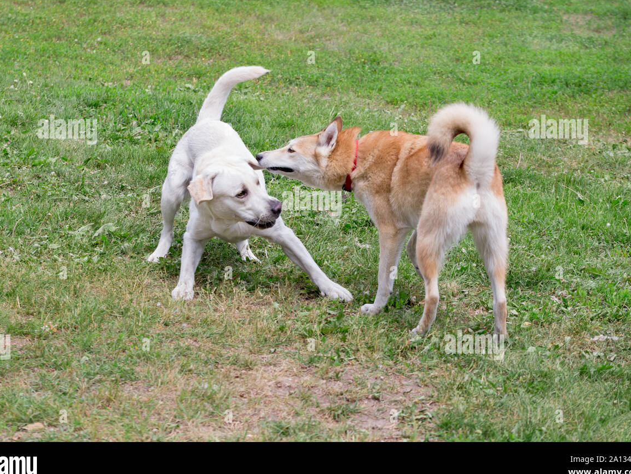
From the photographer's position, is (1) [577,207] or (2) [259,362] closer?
(2) [259,362]

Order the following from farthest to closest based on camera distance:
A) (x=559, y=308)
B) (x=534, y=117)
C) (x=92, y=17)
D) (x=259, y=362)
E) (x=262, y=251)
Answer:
(x=92, y=17) → (x=534, y=117) → (x=262, y=251) → (x=559, y=308) → (x=259, y=362)

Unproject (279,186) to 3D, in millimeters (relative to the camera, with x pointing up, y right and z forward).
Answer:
(560, -400, 7311)

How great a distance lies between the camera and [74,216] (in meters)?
6.41

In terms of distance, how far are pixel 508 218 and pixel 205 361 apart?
3.90m

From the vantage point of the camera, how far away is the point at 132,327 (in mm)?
4714

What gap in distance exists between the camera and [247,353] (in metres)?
4.52

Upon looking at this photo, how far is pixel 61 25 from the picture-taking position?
1415 centimetres

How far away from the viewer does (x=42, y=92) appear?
30.4 ft

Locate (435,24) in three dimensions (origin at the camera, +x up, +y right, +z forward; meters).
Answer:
(5.34, 3.02, 16.44)

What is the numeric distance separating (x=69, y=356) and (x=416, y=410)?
7.44 ft

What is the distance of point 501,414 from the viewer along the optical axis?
3868mm

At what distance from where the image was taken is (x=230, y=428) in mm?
3701

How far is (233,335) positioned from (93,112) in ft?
17.0

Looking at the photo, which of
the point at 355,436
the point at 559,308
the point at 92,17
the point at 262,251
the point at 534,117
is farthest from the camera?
the point at 92,17

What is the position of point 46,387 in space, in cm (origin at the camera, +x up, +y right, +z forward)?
(-92, -165, 402)

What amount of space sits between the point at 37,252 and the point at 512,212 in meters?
4.74

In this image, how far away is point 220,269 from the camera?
235 inches

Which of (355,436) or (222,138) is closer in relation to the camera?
(355,436)

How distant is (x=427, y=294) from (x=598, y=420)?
53.6 inches

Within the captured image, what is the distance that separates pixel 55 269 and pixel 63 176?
1.93 m

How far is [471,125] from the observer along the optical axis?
14.2 feet

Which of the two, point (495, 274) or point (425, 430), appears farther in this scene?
point (495, 274)
